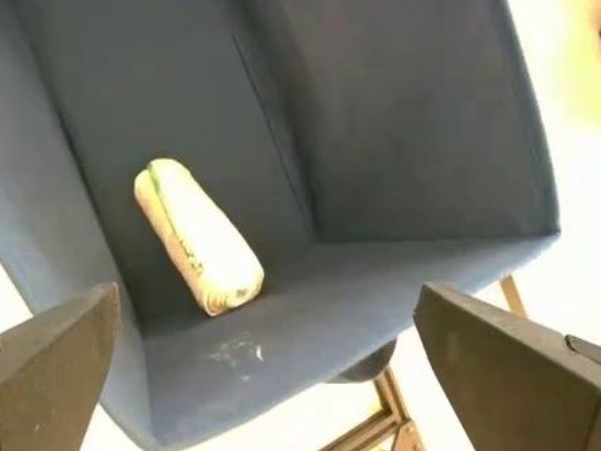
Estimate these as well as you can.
how much do we shift the wrist sideways to center the fingers on the white roll at pixel (197, 240)
[A] left: 4.0 centimetres
[B] right: 4.0 centimetres
Answer:
[A] left: 4.0 centimetres
depth from camera for the white roll at pixel (197, 240)
[A] 32.5 centimetres
[B] 56.0 centimetres
Answer:
[A] 32.5 centimetres
